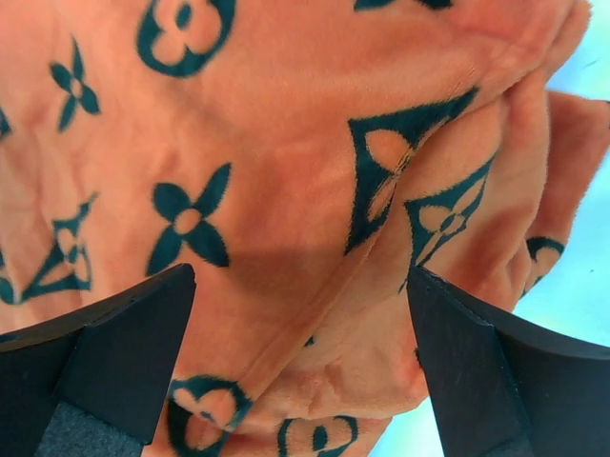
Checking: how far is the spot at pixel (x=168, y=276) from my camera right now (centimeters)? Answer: I'd estimate 12.6 centimeters.
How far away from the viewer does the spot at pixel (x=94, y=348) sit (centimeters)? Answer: That's 8.3 centimeters.
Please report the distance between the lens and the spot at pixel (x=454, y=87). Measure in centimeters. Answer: Depth: 13.5 centimeters.
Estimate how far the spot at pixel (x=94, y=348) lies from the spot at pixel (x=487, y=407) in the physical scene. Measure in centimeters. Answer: approx 8.7 centimeters
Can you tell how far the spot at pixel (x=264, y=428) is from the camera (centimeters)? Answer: The depth is 19.4 centimeters.
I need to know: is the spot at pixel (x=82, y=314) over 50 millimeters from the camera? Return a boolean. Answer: true
